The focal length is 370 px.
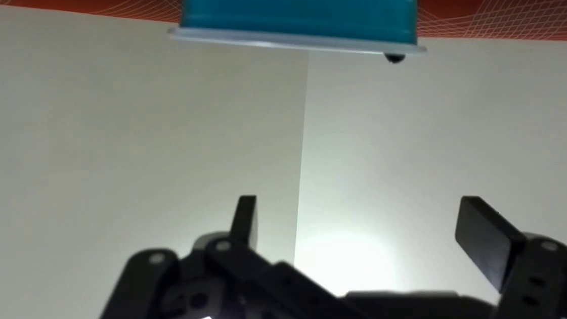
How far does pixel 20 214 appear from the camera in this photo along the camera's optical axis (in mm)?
1128

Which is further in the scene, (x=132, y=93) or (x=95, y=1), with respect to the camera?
(x=132, y=93)

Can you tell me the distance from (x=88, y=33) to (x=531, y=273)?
124.3cm

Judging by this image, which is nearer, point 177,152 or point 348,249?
point 177,152

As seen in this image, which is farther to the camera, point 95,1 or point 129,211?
point 129,211

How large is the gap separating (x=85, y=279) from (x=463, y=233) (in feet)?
4.688

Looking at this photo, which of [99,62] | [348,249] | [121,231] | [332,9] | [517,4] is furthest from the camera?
[348,249]

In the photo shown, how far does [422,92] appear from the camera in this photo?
1226 millimetres

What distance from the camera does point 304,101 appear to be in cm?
157.4

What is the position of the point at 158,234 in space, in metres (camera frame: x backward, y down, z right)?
(-1.398, 0.285, -0.473)

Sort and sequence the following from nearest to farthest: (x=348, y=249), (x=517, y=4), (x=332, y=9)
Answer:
(x=332, y=9), (x=517, y=4), (x=348, y=249)

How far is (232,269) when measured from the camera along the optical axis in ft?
0.339

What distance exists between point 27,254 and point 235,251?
1.348 meters

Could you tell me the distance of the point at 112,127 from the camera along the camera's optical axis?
1.198 metres

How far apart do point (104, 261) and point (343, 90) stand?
42.66 inches

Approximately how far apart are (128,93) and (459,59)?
103.2 centimetres

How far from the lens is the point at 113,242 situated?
130.9 cm

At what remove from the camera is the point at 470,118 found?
1.125 metres

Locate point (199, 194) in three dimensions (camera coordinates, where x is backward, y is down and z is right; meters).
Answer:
(-1.440, 0.136, -0.328)

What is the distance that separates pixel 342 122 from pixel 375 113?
0.513ft

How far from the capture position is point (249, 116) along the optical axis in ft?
4.781

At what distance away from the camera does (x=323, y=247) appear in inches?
66.19

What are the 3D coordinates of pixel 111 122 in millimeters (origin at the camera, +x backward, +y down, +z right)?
(-1191, -119, -548)
